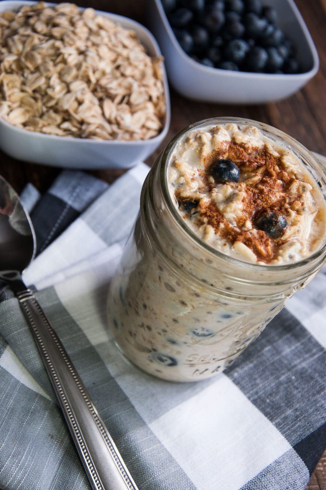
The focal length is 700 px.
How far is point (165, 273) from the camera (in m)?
0.287
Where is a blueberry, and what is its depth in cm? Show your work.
Pixel: (271, 224)
Opposite edges: (255, 220), (285, 228)
Apparent size = sqrt((285 - 255)^2 + (228 - 220)^2) = 31 px
Real size ≈ 1.2 cm
Depth = focal length * real size / apparent size = 700 * 1.2 / 31 = 27.1 cm
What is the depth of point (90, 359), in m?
0.355
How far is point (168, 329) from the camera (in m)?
0.309
